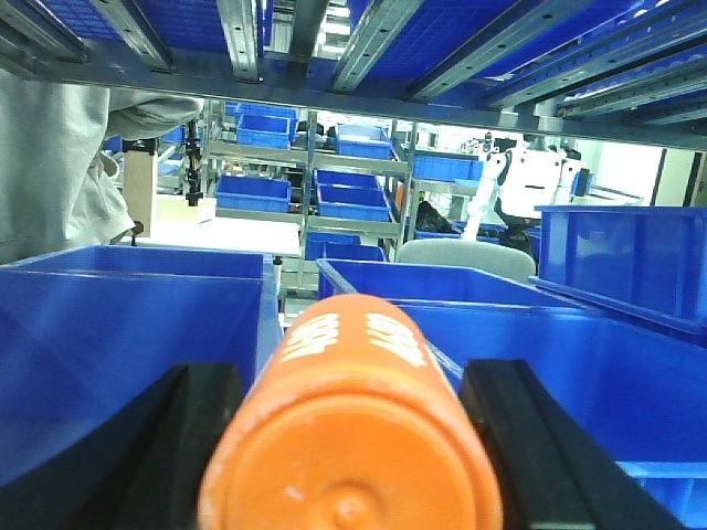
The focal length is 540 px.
What's the camera depth reading for the spot at pixel [129, 261]? approximately 98.7 cm
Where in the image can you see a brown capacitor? can't see any brown capacitor
Let me know the depth of the spot at pixel [655, 116]. approximately 102.1 cm
